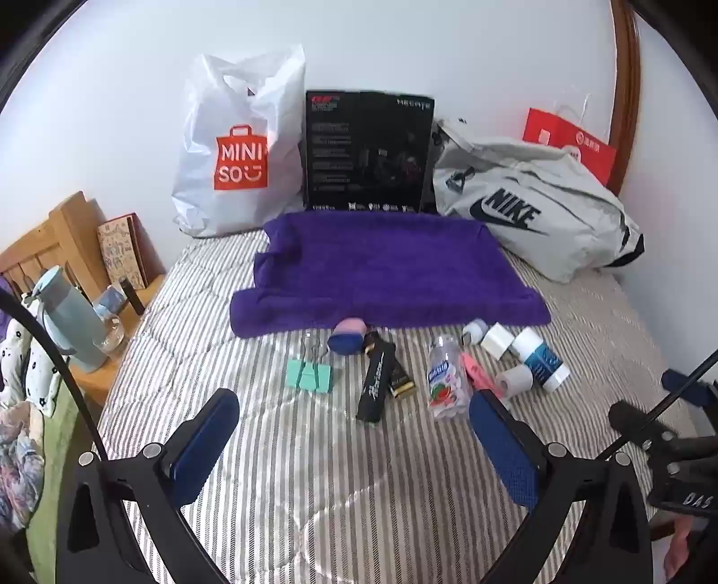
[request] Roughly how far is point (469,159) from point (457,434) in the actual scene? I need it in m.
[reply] It comes to 0.422 meters.
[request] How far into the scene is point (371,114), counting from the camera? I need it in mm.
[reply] I'd say 358 millimeters.
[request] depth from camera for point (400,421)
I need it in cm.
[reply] Somewhere near 23.0 centimeters.
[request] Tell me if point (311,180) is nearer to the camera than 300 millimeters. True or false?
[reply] False
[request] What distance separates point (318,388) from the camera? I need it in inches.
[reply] I'd estimate 9.7 inches.
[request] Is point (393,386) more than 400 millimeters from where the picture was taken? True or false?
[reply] False
